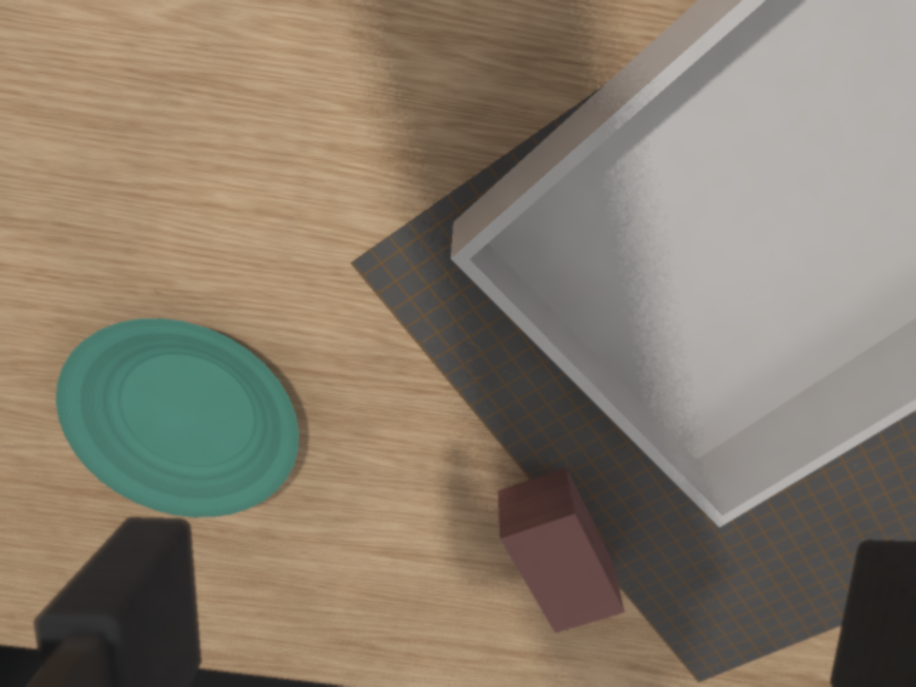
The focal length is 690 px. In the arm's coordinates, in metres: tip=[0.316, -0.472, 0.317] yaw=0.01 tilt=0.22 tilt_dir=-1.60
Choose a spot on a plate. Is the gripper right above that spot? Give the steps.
Plate: pixel (176, 418)
Where the gripper would land: (485, 145)
Offset right in the picture ≈ -0.185 m
Offset up in the picture ≈ -0.173 m
Picture right, in the arm's axes = (cos(yaw), sin(yaw)) = (cos(0.01), sin(0.01)) = (1.000, 0.010)
Picture up, in the arm's axes = (-sin(yaw), cos(yaw)) = (-0.010, 1.000)
Move = offset right × picture right + offset up × picture up = -0.185 × (1.000, 0.010) + (-0.173) × (-0.010, 1.000) = (-0.183, -0.175) m
Goal = tip + move = (0.316, -0.472) + (-0.183, -0.175) = (0.133, -0.647) m
Distance to move = √((-0.183)² + (-0.175)²) = 0.253 m
Lined up (within 0.02 m)? 0.253 ≥ 0.02, so no
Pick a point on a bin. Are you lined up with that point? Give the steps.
Bin: pixel (727, 242)
Where the gripper would land: (485, 145)
Offset right in the picture ≈ 0.133 m
Offset up in the picture ≈ -0.046 m
Picture right, in the arm's axes = (cos(yaw), sin(yaw)) = (cos(0.01), sin(0.01)) = (1.000, 0.010)
Picture up, in the arm's axes = (-sin(yaw), cos(yaw)) = (-0.010, 1.000)
Move = offset right × picture right + offset up × picture up = 0.133 × (1.000, 0.010) + (-0.046) × (-0.010, 1.000) = (0.133, -0.045) m
Goal = tip + move = (0.316, -0.472) + (0.133, -0.045) = (0.449, -0.517) m
Distance to move = √(0.133² + (-0.045)²) = 0.140 m
Lined up (within 0.02 m)? 0.140 ≥ 0.02, so no
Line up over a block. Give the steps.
Block: pixel (558, 551)
Where the gripper would land: (485, 145)
Offset right in the picture ≈ 0.056 m
Offset up in the picture ≈ -0.233 m
Picture right, in the arm's axes = (cos(yaw), sin(yaw)) = (cos(0.01), sin(0.01)) = (1.000, 0.010)
Picture up, in the arm's axes = (-sin(yaw), cos(yaw)) = (-0.010, 1.000)
Move = offset right × picture right + offset up × picture up = 0.056 × (1.000, 0.010) + (-0.233) × (-0.010, 1.000) = (0.058, -0.232) m
Goal = tip + move = (0.316, -0.472) + (0.058, -0.232) = (0.374, -0.704) m
Distance to move = √(0.058² + (-0.232)²) = 0.239 m
Lined up before the move (within 0.02 m)? 0.239 ≥ 0.02, so no
